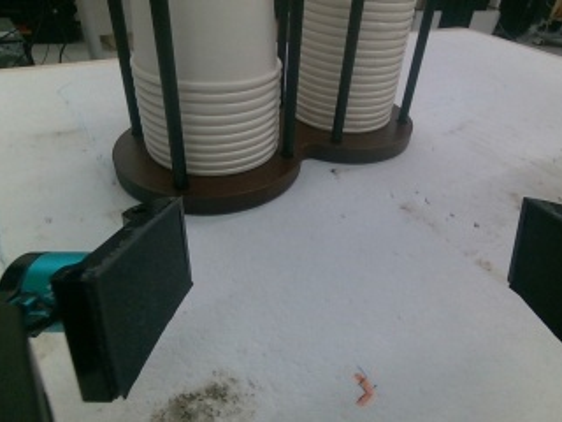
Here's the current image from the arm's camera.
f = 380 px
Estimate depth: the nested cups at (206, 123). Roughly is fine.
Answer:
184 mm.
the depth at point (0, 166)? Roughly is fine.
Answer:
221 mm.
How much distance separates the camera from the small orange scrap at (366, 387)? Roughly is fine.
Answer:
128 mm.
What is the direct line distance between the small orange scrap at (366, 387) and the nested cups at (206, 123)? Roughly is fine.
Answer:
133 mm.
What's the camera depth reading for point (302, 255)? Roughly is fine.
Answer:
176 mm.
